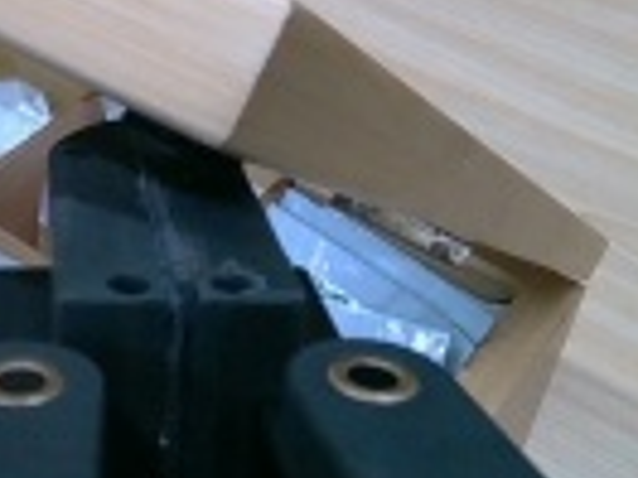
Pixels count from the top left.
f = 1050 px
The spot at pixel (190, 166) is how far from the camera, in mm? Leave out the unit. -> 106
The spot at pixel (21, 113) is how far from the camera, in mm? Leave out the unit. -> 328
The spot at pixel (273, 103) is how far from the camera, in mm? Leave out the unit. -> 82
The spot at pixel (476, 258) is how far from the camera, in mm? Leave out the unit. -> 289
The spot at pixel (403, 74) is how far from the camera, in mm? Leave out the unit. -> 466
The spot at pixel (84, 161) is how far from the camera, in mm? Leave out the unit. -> 109
